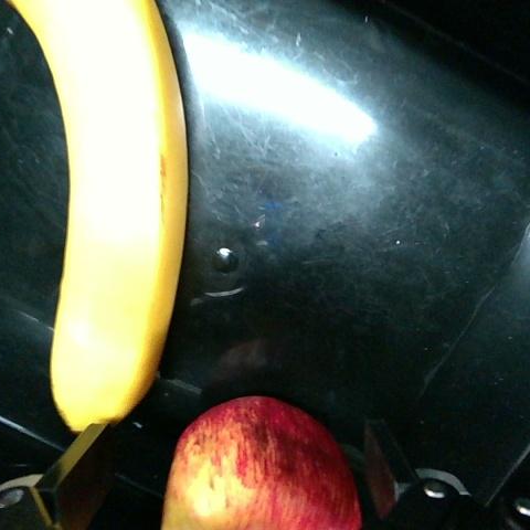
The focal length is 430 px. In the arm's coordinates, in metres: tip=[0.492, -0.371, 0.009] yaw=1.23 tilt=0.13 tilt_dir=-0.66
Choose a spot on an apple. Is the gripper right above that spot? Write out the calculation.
Apple: pixel (258, 466)
Where the gripper would land: (241, 431)
Offset right in the image ≈ 0.009 m
Offset up in the image ≈ 0.007 m (measured parallel to the ground, though from here the point appears below the landing spot)
Image right, in the arm's axes = (cos(yaw), sin(yaw)) = (cos(1.23), sin(1.23)) = (0.334, 0.942)
Image up, in the arm's axes = (-sin(yaw), cos(yaw)) = (-0.942, 0.334)
Move = offset right × image right + offset up × image up = 0.009 × (0.334, 0.942) + 0.007 × (-0.942, 0.334) = (-0.004, 0.011) m
Goal = tip + move = (0.492, -0.371) + (-0.004, 0.011) = (0.488, -0.360) m
Length of the move = √((-0.004)² + 0.011²) = 0.012 m
Lined up (within 0.02 m)? 0.012 < 0.02, so yes
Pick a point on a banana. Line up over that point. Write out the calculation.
Banana: pixel (106, 50)
Where the gripper would land: (241, 431)
Offset right in the image ≈ -0.032 m
Offset up in the image ≈ 0.132 m
Image right, in the arm's axes = (cos(yaw), sin(yaw)) = (cos(1.23), sin(1.23)) = (0.334, 0.942)
Image up, in the arm's axes = (-sin(yaw), cos(yaw)) = (-0.942, 0.334)
Move = offset right × image right + offset up × image up = -0.032 × (0.334, 0.942) + 0.132 × (-0.942, 0.334) = (-0.135, 0.014) m
Goal = tip + move = (0.492, -0.371) + (-0.135, 0.014) = (0.357, -0.357) m
Length of the move = √((-0.135)² + 0.014²) = 0.136 m
Lined up already (within 0.02 m)? 0.136 ≥ 0.02, so no
